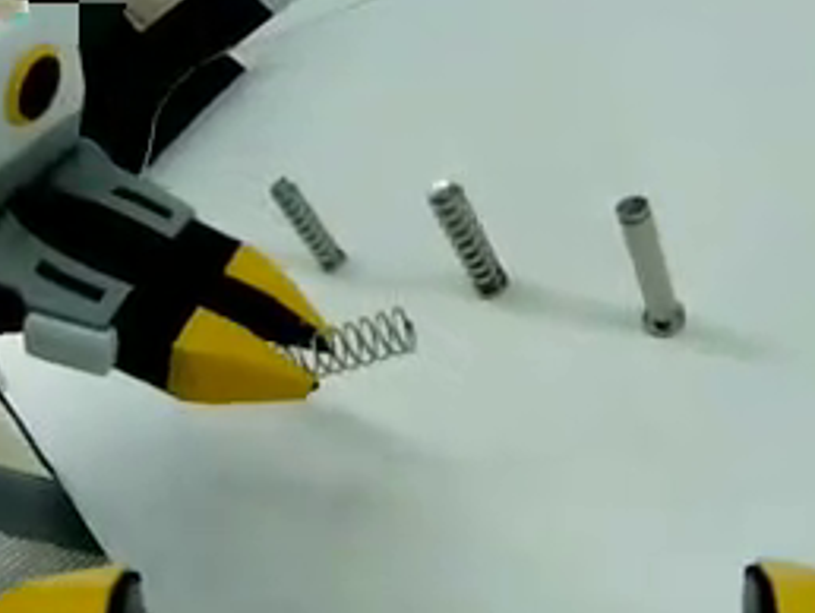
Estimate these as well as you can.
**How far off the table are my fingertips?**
0.075 m

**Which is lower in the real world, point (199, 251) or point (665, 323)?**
point (665, 323)

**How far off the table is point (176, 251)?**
0.103 m

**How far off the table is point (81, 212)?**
0.131 m

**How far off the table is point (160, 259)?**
0.103 m

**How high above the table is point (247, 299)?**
0.078 m

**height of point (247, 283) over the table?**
0.083 m

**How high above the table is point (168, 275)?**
0.097 m

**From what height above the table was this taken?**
0.195 m

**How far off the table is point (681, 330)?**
0.000 m

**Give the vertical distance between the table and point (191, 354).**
0.090 m

